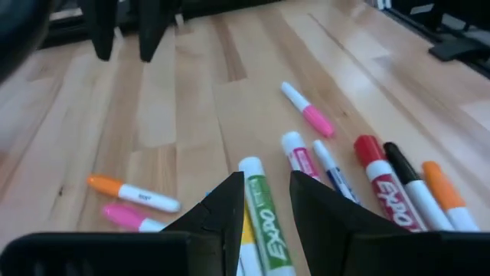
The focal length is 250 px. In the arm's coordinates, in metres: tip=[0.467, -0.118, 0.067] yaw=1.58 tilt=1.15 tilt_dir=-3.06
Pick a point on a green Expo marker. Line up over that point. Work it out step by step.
Green Expo marker: at (263, 218)
Spot straight below the gripper: (279, 239)
Error right in the picture ≈ -0.009 m
Error up in the picture ≈ 0.013 m
Picture right, in the arm's axes = (cos(yaw), sin(yaw)) = (cos(1.58), sin(1.58)) = (-0.009, 1.000)
Picture up, in the arm's axes = (-sin(yaw), cos(yaw)) = (-1.000, -0.009)
Move = error right × picture right + error up × picture up = -0.009 × (-0.009, 1.000) + 0.013 × (-1.000, -0.009) = (-0.013, -0.009) m
Target = tip + move = (0.467, -0.118) + (-0.013, -0.009) = (0.454, -0.127) m
Length of the move = √((-0.013)² + (-0.009)²) = 0.016 m
Lined up before moving (within 0.02 m)? 0.016 < 0.02, so yes
